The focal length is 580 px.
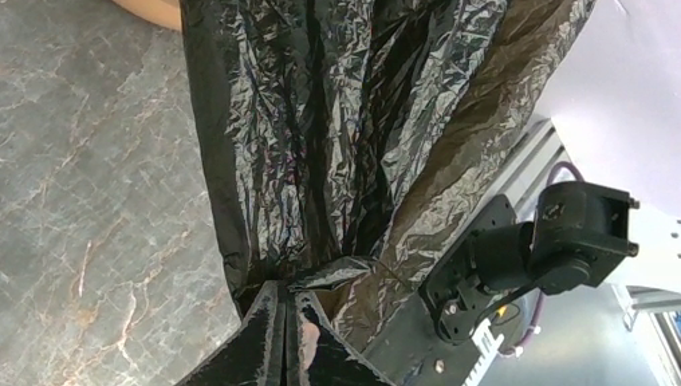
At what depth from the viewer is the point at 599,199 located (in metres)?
0.514

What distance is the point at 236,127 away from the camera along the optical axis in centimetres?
14.5

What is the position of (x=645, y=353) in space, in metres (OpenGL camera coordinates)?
(0.433, -0.229, -0.848)

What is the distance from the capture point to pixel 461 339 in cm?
55.2

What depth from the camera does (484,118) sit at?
6.92 inches

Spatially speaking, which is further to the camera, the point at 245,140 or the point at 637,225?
the point at 637,225

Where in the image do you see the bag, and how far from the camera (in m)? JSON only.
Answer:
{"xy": [359, 71], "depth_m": 0.150}

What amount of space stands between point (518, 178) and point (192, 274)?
0.472 meters

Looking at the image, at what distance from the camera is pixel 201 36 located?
149mm

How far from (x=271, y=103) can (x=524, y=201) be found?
2.042ft

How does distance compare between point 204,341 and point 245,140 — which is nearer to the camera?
point 245,140

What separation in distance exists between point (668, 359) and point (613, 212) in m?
0.525

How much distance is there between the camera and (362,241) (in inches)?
5.79

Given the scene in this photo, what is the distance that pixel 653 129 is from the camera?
758 millimetres

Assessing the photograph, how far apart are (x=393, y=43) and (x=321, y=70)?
2.2 centimetres

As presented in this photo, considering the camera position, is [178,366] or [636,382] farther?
[636,382]

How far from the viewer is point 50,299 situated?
31.4 cm

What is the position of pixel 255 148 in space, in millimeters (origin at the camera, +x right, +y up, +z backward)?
(-22, 11, -145)
